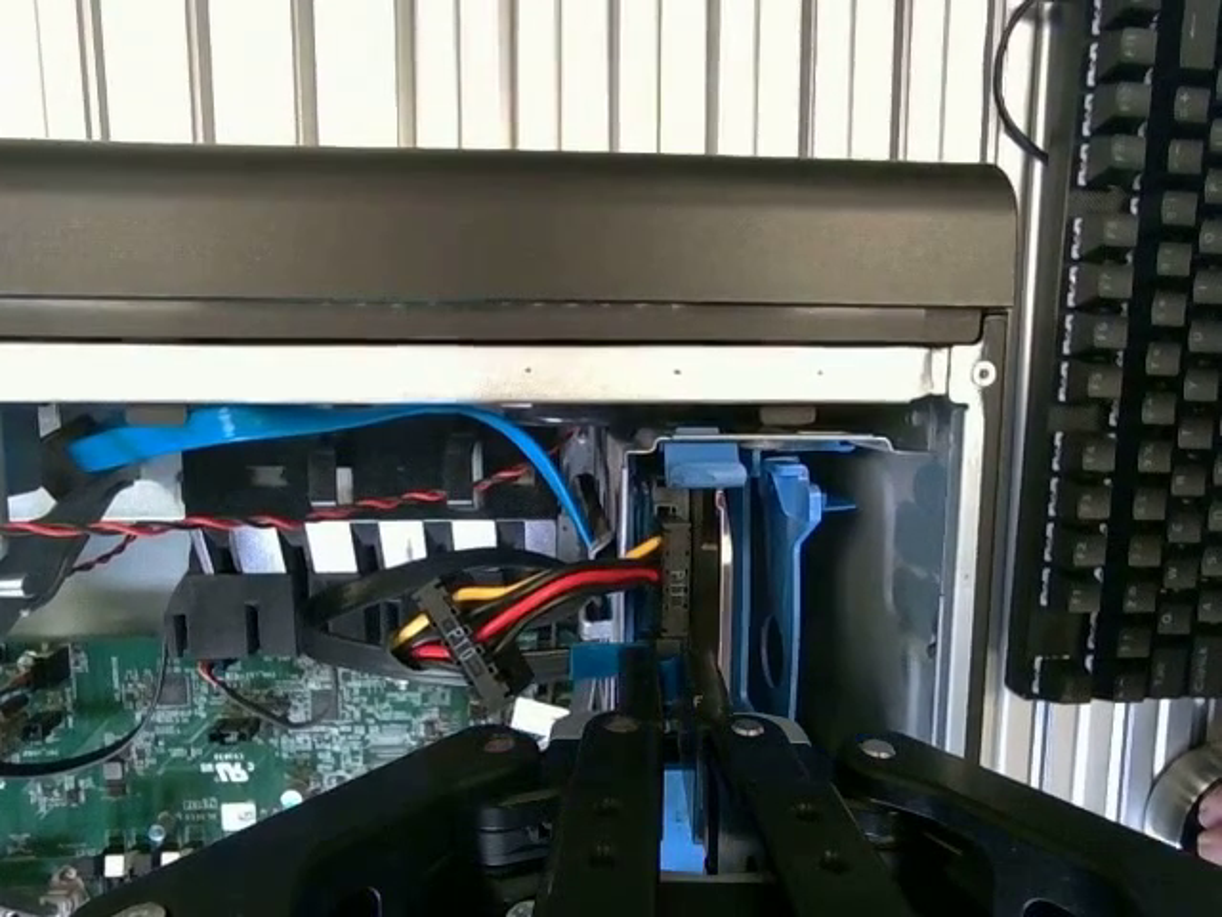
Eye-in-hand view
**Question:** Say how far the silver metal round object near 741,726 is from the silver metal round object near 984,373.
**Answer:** Somewhere around 8.8 cm.

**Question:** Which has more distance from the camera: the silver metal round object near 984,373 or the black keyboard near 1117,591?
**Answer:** The black keyboard is more distant.

